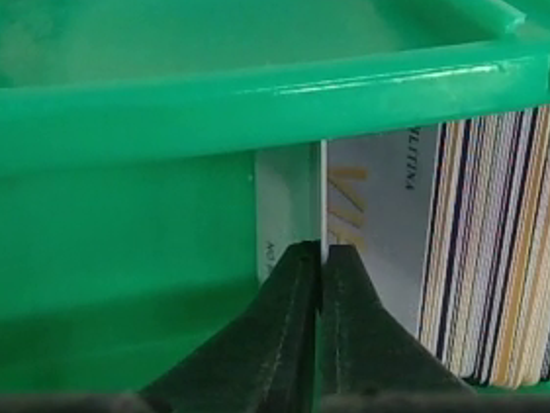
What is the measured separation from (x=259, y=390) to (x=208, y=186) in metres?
0.117

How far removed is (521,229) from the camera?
0.164 m

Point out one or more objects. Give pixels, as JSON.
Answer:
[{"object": "green bin", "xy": [120, 81]}]

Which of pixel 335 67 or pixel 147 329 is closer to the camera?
pixel 335 67

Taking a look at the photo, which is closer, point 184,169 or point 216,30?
point 216,30

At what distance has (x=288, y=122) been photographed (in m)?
0.104

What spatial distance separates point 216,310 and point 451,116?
121 mm

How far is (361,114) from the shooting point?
10.6 centimetres

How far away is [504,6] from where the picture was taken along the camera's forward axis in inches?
4.47

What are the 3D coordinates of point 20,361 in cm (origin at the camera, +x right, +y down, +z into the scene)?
(-6.6, 4.0, 21.0)

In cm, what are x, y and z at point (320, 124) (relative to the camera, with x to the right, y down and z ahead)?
(0.6, -1.1, 10.5)

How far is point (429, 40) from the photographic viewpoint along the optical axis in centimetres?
12.5

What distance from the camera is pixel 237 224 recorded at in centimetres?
20.4

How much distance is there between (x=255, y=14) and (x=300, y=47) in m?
0.025

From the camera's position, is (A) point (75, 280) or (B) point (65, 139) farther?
(A) point (75, 280)

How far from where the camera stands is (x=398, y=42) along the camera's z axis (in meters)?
0.124

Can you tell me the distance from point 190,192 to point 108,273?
3.0 centimetres

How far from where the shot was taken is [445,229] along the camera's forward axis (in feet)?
0.519
